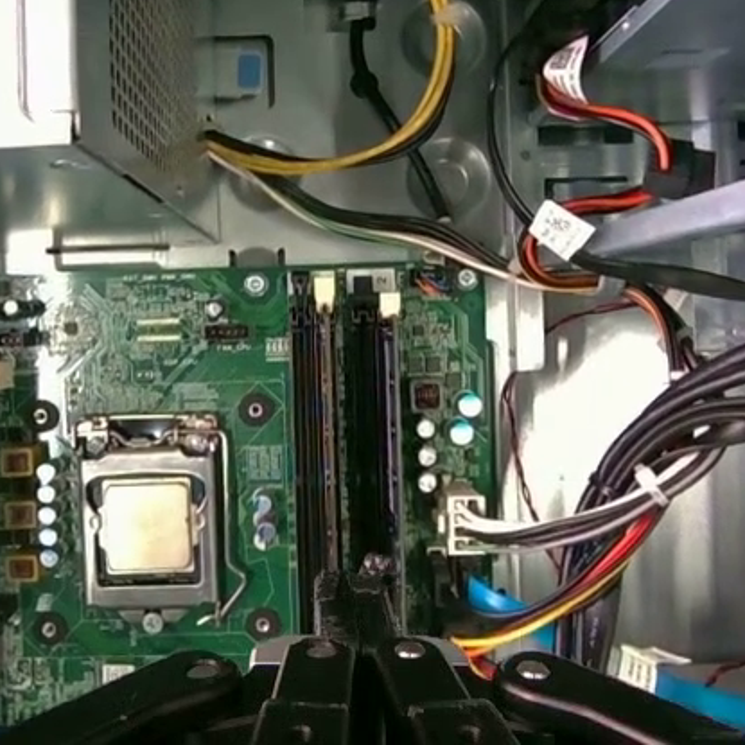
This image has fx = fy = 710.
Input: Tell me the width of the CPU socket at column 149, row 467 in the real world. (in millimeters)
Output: 47 millimeters
